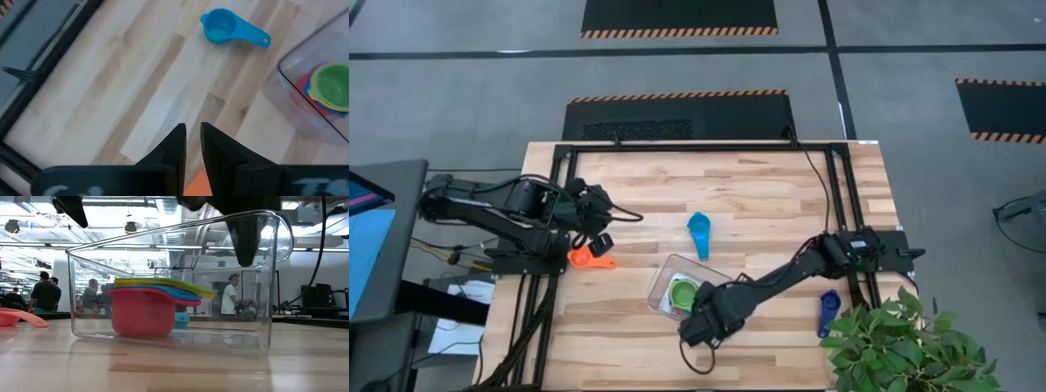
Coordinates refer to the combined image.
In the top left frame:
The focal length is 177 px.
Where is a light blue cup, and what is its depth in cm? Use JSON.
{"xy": [221, 30], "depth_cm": 35.6}
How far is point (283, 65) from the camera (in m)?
0.346
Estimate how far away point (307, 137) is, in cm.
31.4
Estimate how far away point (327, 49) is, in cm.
34.5
